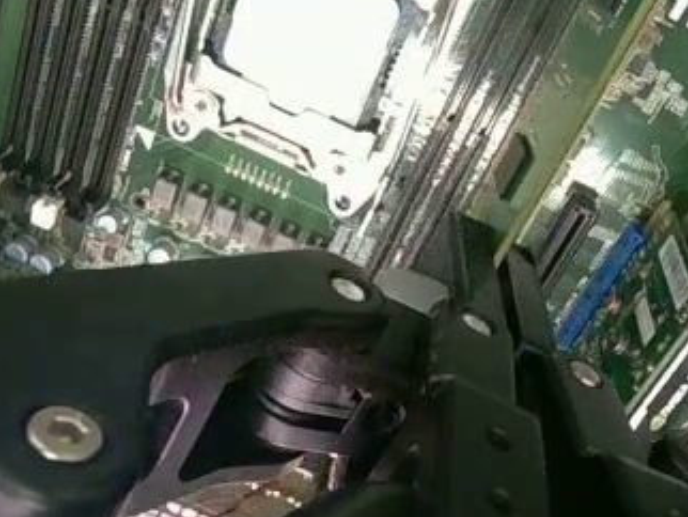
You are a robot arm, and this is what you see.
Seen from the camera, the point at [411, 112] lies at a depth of 0.26 m.
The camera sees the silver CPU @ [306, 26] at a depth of 0.25 m.
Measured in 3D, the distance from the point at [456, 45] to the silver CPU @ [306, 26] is 0.04 m.
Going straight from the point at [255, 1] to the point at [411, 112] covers 0.05 m.
